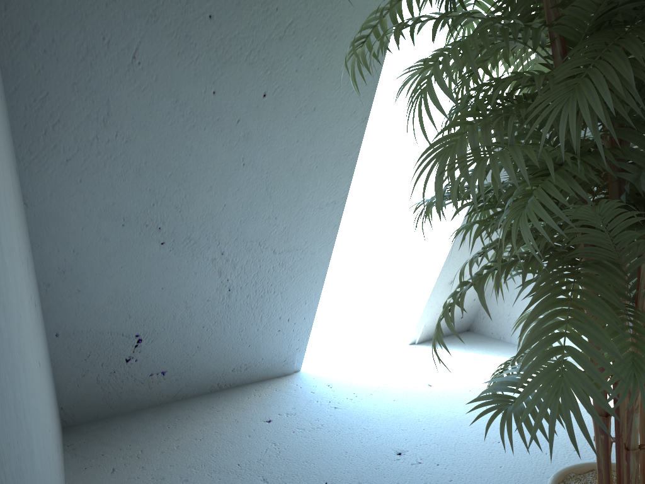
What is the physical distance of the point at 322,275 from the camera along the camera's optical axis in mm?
2439

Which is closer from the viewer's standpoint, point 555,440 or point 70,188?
point 70,188

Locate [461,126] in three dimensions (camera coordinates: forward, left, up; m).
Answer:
(0.97, -0.24, 0.20)

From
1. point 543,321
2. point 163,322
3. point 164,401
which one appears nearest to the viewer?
point 543,321

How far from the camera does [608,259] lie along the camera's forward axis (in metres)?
1.00

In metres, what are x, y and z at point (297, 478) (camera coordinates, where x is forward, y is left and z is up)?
(1.82, 0.08, -0.77)

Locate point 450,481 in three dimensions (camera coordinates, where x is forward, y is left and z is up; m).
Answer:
(1.72, -0.40, -0.74)

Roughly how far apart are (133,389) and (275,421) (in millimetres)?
651

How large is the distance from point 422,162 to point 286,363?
200cm

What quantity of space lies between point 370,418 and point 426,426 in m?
0.23

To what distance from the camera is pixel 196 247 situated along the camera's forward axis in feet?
6.70

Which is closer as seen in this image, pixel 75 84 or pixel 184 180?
pixel 75 84

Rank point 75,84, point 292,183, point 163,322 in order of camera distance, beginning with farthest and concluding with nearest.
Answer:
1. point 163,322
2. point 292,183
3. point 75,84

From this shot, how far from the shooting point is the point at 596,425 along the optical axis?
1.10 metres

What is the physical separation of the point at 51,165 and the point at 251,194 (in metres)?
0.65

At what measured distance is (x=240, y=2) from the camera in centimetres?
153

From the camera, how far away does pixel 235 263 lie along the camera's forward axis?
7.14ft

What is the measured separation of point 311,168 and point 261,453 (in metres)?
1.04

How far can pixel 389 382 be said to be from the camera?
2.61m

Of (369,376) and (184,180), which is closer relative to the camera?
(184,180)

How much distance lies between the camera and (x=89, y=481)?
191 centimetres

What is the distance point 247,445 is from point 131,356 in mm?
609

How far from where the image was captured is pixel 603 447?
1.10 m
